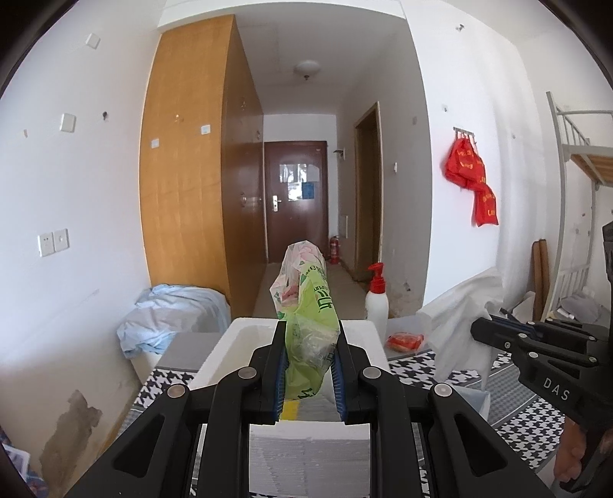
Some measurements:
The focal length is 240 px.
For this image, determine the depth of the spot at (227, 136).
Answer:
129.5 centimeters
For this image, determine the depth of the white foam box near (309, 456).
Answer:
13.2 centimeters
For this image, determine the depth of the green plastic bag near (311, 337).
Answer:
9.2 centimeters
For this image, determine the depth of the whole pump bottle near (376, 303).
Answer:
39.8 centimeters
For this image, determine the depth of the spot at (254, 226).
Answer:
266.2 centimeters
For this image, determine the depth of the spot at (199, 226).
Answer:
129.8 centimeters
